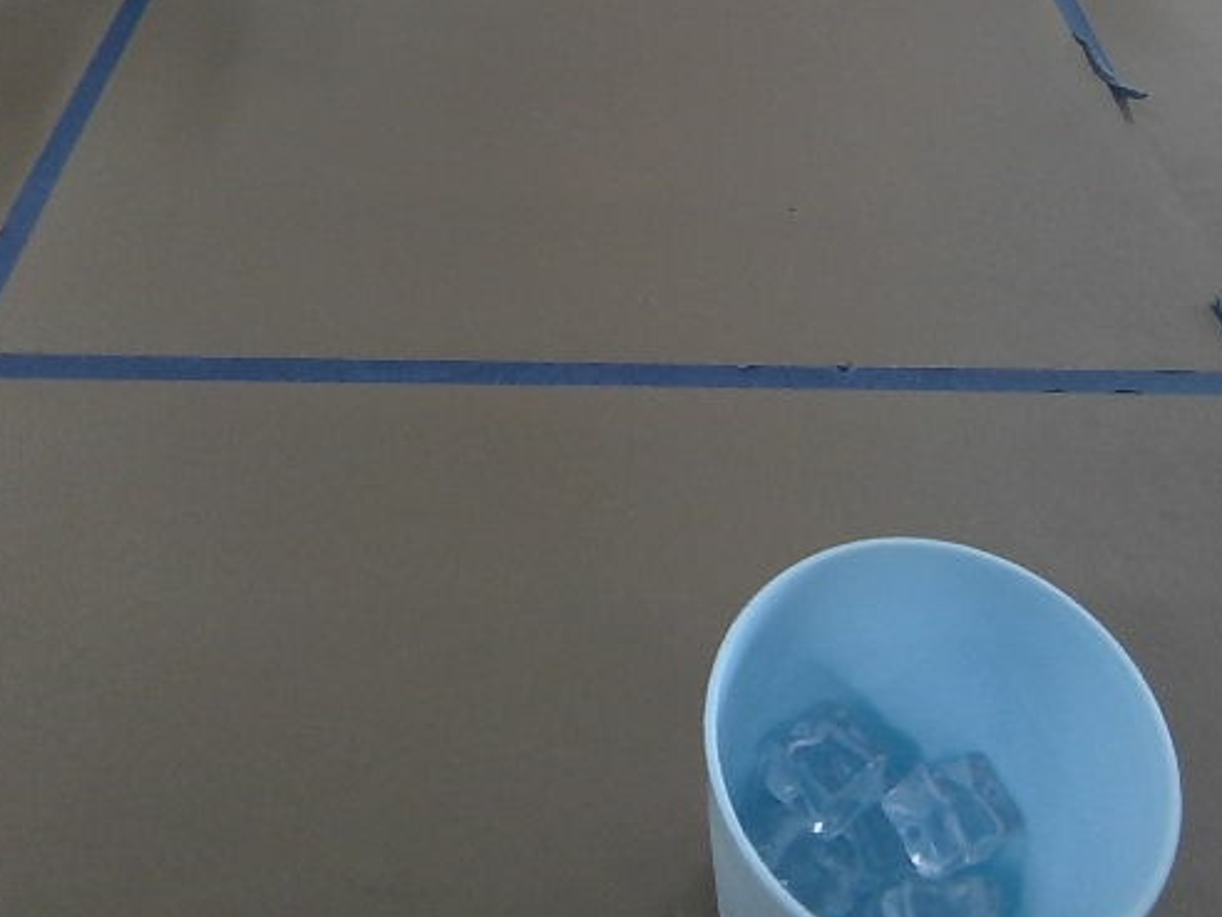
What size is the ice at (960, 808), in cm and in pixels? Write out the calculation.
Physical span: about 2.3 cm
Edge pixels: (902, 839), (1001, 787)
Span in pixels = sqrt((1001 - 902)^2 + (839 - 787)^2) = 112 px
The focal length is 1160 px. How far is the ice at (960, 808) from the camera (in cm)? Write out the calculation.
Distance from the camera = focal length * physical span / span in pixels = 1160 * 2.3 / 112 = 23.8 cm
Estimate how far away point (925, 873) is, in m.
0.233
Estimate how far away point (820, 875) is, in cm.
23.5
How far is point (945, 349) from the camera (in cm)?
36.9
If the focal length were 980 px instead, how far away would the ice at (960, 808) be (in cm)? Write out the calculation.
Distance from the camera = focal length * physical span / span in pixels = 980 * 2.3 / 112 = 20.1 cm
